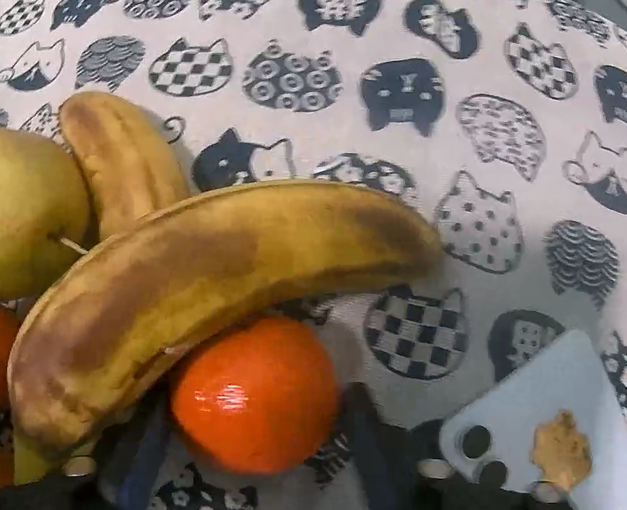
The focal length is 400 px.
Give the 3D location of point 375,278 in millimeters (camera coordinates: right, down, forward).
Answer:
(18, 6, 114)

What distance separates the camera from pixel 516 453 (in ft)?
0.373

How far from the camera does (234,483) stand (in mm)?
118

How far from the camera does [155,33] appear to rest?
0.167m

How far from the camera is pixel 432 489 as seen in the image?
0.068 metres

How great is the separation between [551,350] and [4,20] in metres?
0.349

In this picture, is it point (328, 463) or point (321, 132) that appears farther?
point (321, 132)

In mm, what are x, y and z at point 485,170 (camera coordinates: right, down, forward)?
(70, -34, 148)

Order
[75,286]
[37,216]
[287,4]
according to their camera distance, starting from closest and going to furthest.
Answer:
1. [75,286]
2. [37,216]
3. [287,4]

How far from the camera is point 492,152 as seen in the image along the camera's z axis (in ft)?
0.489

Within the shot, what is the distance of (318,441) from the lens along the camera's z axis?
98mm

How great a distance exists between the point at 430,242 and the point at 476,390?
5.6cm

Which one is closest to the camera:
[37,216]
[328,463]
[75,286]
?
[75,286]

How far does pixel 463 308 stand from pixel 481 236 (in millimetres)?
29

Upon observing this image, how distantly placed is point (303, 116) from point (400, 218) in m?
0.066

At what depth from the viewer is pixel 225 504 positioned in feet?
0.378

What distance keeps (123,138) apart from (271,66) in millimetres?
72

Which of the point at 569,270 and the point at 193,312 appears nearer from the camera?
the point at 193,312

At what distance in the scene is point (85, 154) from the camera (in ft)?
0.404

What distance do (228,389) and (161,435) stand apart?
2.3cm

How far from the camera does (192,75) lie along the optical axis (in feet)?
0.532

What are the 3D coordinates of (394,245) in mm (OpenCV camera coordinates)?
(23, -3, 114)
